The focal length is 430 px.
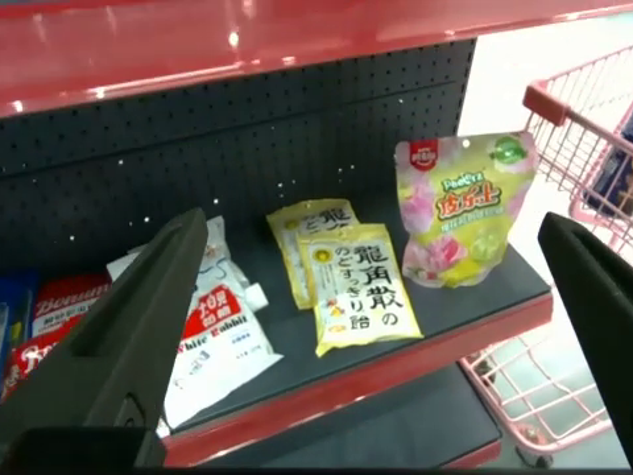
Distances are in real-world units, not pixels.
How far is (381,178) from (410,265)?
7.93 inches

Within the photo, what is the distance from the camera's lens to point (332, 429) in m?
0.843

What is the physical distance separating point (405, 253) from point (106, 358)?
1.704ft

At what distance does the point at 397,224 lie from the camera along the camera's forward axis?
0.671 m

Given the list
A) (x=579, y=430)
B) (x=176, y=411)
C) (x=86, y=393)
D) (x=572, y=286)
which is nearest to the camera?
(x=86, y=393)

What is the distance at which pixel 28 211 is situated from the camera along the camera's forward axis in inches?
22.26

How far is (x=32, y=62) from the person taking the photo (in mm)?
188

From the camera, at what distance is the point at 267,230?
67.3 cm

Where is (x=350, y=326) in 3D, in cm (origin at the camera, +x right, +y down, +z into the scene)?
(4.1, 10.9, 52.5)

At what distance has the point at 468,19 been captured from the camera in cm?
23.6

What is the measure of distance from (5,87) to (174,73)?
67mm

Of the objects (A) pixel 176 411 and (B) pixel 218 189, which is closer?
(A) pixel 176 411

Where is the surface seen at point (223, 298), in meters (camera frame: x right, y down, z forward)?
(-0.112, 0.075, 0.531)

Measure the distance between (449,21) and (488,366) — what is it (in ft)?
2.843

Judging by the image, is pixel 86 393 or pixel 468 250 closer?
pixel 86 393

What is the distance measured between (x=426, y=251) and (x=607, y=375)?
460mm

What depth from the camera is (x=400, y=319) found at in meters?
0.536

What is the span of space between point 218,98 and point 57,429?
0.539 meters

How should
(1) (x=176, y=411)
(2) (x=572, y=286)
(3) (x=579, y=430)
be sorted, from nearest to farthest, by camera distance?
(2) (x=572, y=286) → (1) (x=176, y=411) → (3) (x=579, y=430)

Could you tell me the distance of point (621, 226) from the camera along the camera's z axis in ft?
1.744

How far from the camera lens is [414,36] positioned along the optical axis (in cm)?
22.9

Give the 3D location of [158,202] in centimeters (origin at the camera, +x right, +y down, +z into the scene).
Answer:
(-22.0, -4.8, 62.0)
